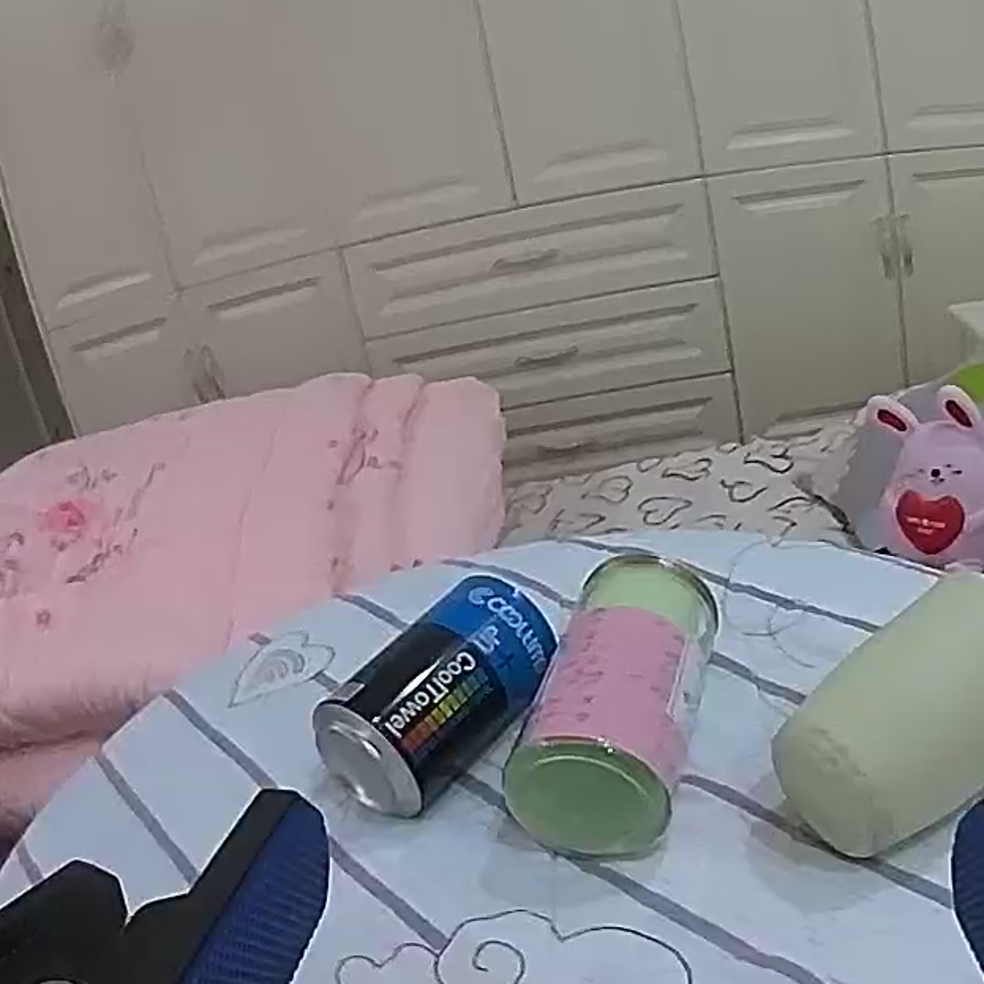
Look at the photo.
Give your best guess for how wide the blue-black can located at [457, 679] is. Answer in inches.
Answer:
The blue-black can located at [457, 679]: about 2.4 inches.
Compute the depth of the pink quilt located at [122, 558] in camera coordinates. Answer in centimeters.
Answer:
110.0 centimeters or so.
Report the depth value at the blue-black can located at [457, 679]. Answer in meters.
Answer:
Approximately 0.415 meters.
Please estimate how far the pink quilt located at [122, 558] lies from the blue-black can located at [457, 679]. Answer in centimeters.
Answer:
Roughly 88.8 centimeters.
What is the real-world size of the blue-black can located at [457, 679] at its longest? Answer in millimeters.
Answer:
Best guess, 122 millimeters.
